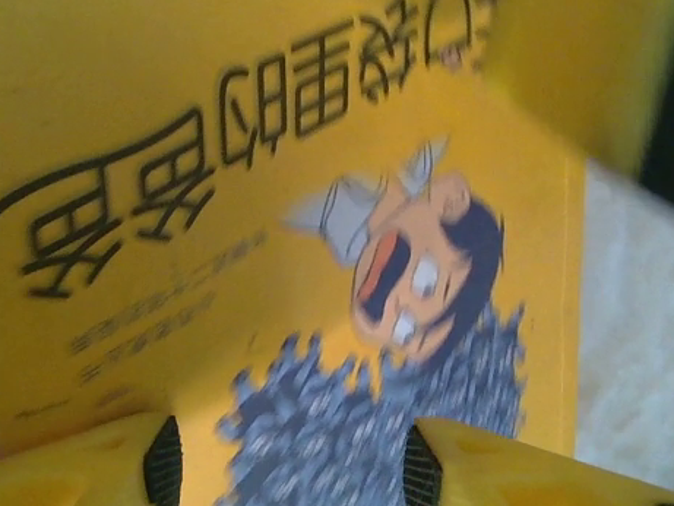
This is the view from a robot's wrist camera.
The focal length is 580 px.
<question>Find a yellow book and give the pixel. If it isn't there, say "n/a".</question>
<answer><312, 170></answer>
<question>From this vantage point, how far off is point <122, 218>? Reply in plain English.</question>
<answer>The distance between the camera and point <122, 218> comes out to 3.2in.</answer>
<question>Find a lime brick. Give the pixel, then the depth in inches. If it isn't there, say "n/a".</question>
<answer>n/a</answer>
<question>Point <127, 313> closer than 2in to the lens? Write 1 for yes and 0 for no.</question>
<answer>0</answer>
